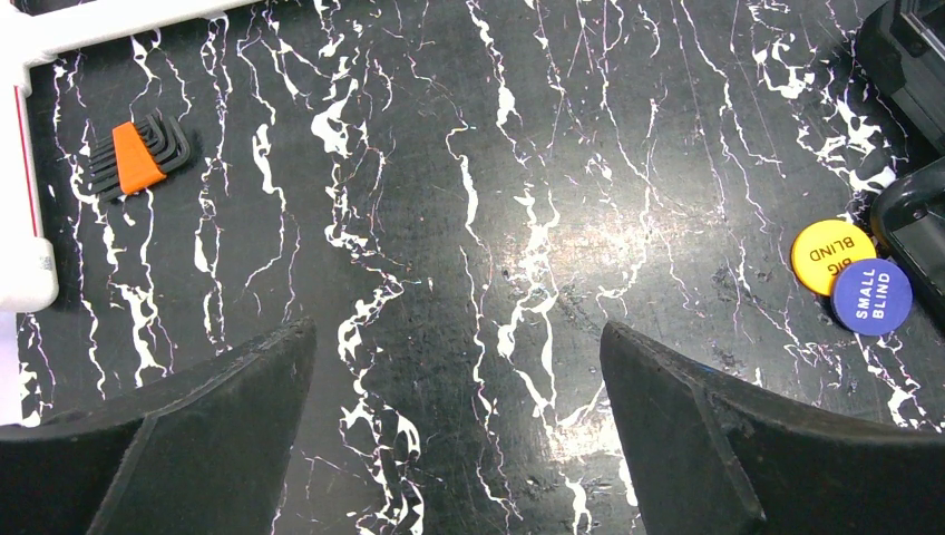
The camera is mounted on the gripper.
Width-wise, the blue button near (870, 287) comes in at 0.05 m.
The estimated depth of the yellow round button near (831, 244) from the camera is 0.30 m.
